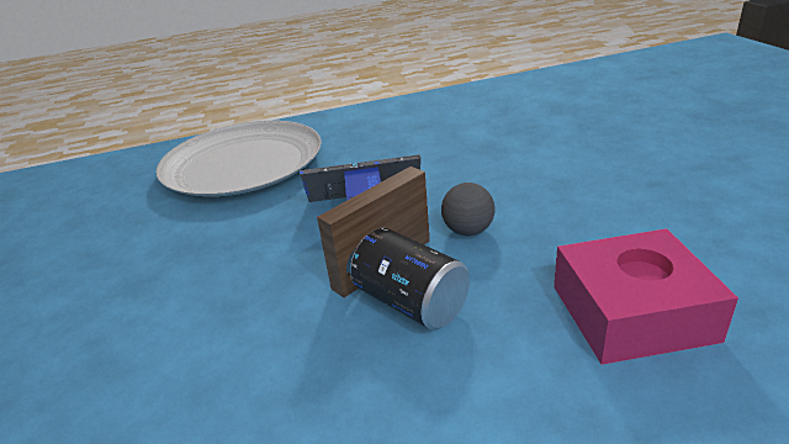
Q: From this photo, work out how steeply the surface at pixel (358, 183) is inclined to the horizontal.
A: 0°.
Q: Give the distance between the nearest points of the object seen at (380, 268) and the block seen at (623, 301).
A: 9.6 centimeters.
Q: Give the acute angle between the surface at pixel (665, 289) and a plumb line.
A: 90°.
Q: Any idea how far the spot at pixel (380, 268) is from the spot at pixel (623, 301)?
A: 23.1 centimeters.
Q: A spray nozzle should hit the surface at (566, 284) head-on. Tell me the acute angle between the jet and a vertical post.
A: 90°.
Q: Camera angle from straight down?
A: 57°.
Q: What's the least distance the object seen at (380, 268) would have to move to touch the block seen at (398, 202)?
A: 0.7 centimeters.
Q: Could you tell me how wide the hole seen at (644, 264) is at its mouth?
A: 5.1 centimeters.
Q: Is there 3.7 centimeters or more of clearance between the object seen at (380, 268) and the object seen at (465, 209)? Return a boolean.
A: True
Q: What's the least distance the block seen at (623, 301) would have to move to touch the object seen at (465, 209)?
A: 11.1 centimeters.
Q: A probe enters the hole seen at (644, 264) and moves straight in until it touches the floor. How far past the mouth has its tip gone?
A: 1.6 centimeters.
